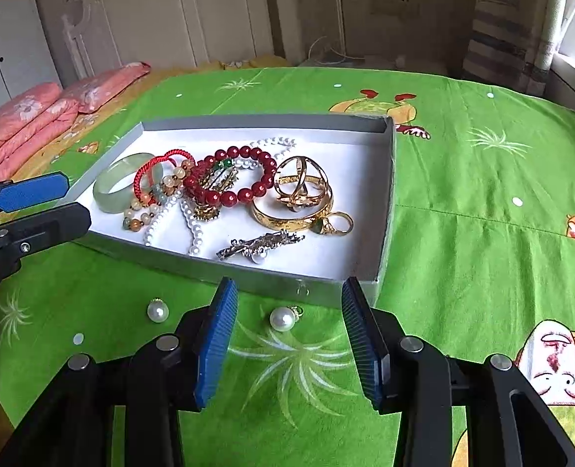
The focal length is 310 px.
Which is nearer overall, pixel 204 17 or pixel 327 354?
pixel 327 354

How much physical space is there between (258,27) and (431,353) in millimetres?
1248

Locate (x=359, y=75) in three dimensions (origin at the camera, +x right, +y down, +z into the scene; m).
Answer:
(0.109, -0.237, 0.408)

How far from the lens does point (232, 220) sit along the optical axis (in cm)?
22.5

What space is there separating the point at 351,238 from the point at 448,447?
16.0 cm

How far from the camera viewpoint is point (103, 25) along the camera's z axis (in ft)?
3.80

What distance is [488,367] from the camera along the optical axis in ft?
0.21

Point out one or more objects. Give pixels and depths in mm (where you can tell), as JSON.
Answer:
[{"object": "red braided cord bracelet", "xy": [159, 167]}, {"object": "pale green jade bangle", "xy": [120, 188]}, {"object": "silver rhinestone hair clip", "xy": [260, 245], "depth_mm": 202}, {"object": "dark red bead bracelet", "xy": [260, 177]}, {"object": "bright green cartoon-print sheet", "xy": [510, 162], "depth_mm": 227}]

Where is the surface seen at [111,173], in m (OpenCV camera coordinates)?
(-0.186, -0.061, 0.280)

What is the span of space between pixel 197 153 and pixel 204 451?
262 millimetres

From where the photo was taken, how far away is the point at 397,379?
0.07 meters

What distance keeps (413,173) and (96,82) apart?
1.62m

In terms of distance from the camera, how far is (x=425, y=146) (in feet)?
0.85

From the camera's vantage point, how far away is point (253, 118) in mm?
289

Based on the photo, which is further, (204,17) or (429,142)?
(204,17)

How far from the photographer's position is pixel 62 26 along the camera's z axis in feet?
4.03

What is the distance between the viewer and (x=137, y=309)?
0.18 metres

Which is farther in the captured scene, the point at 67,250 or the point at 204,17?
the point at 204,17
